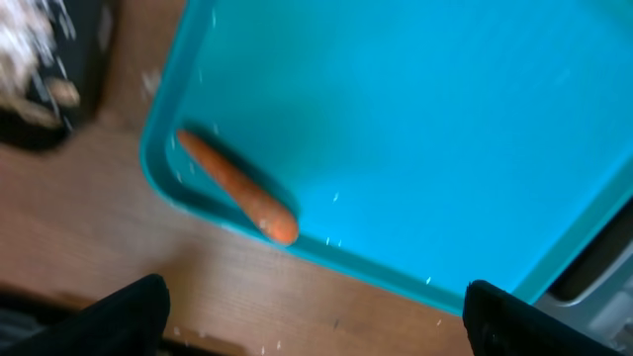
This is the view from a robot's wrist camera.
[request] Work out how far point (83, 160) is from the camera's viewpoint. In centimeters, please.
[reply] That's 25.7 cm.
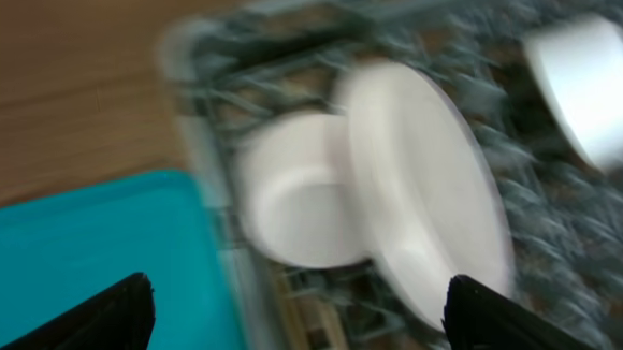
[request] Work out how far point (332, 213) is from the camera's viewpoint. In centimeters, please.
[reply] That's 22.5 cm.
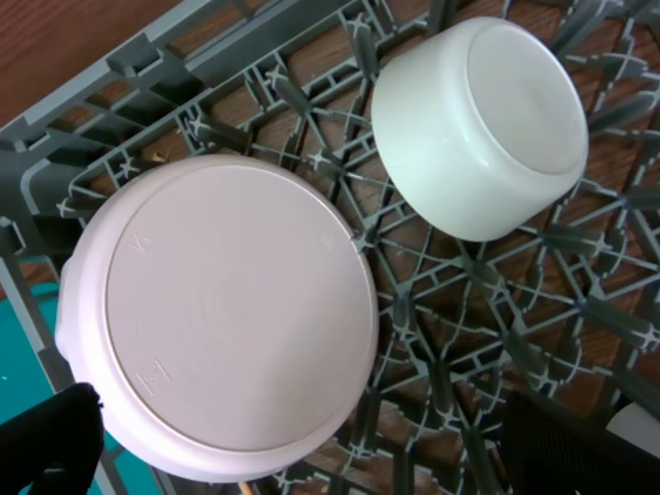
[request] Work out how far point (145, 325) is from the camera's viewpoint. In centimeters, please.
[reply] That's 20.1 cm.
